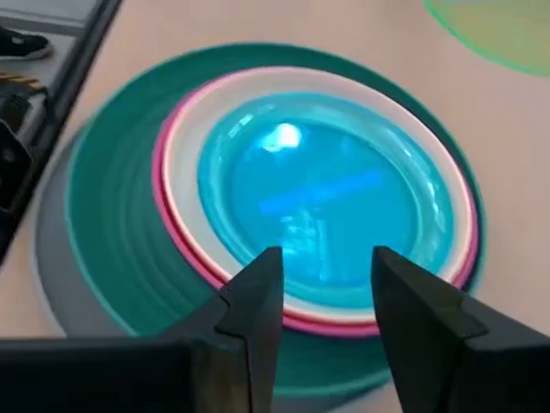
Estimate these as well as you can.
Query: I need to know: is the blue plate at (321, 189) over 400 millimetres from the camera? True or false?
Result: false
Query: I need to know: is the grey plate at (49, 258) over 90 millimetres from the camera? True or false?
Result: true
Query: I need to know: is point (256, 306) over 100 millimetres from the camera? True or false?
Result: false
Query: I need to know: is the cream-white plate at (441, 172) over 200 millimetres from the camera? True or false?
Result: true
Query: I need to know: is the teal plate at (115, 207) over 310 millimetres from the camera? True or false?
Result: false
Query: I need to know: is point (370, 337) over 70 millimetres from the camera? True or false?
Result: true
